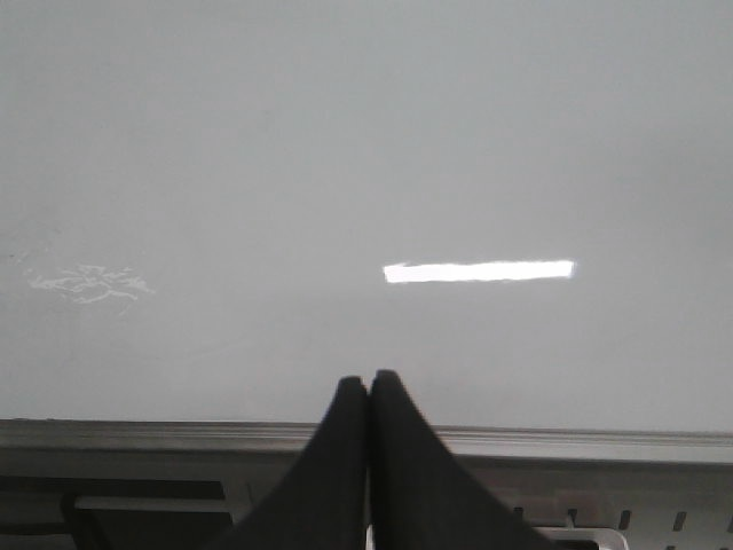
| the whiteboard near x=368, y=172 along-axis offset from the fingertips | 25.9 centimetres |
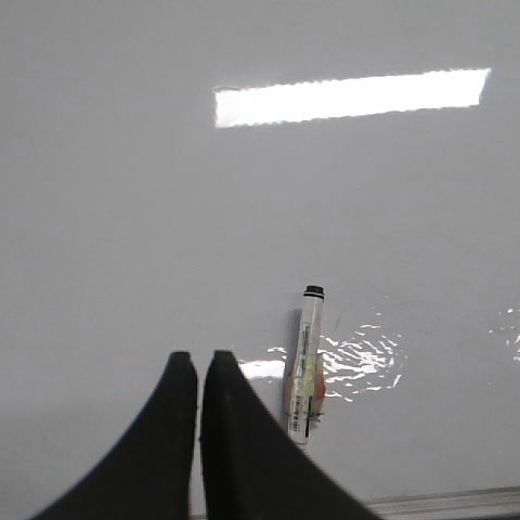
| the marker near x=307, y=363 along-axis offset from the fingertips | 23.2 centimetres |
